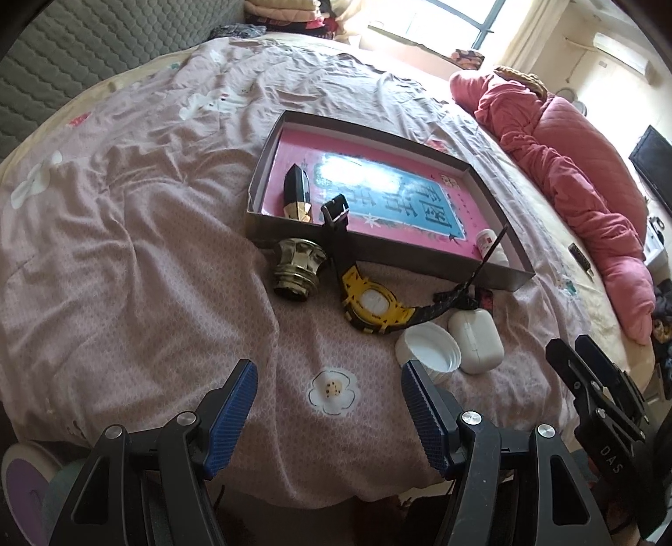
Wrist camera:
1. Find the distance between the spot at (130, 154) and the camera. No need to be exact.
224 millimetres.
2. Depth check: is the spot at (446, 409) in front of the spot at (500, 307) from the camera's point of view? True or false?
True.
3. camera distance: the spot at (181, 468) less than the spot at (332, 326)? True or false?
True.
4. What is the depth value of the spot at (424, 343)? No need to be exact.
191 millimetres.
